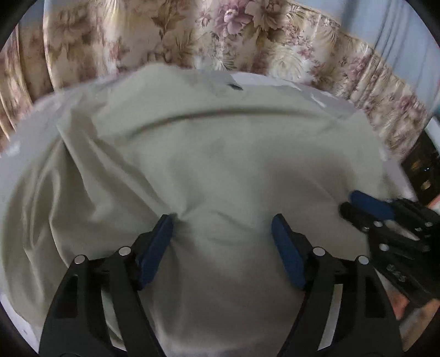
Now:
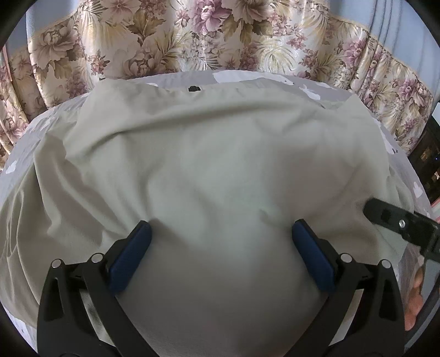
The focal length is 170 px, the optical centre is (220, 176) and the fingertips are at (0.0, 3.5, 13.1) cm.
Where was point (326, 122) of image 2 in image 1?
[337, 129]
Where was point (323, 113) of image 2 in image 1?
[333, 122]
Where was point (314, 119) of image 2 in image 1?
[325, 127]
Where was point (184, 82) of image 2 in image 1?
[208, 79]
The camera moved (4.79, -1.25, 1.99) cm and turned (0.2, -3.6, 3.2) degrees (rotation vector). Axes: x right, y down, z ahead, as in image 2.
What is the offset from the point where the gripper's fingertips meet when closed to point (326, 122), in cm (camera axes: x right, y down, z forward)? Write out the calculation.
In image 1: (337, 129)
Lens distortion: too large to triangulate
Depth by eye ≈ 14.9 cm
Right of the camera ≈ 11.4 cm
Down from the camera ≈ -5.8 cm
Offset = (right, down, depth) - fingertips = (11.4, -5.8, 14.9) - (0.0, 3.5, 13.1) = (11.4, -9.3, 1.8) cm
Between the fingers? no
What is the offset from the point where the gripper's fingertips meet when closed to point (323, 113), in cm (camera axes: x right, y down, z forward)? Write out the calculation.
In image 1: (333, 122)
Lens distortion: too large to triangulate
Depth by eye ≈ 15.3 cm
Right of the camera ≈ 11.4 cm
Down from the camera ≈ -6.9 cm
Offset = (right, down, depth) - fingertips = (11.4, -6.9, 15.3) - (0.0, 3.5, 13.1) = (11.4, -10.4, 2.2) cm
Between the fingers? no
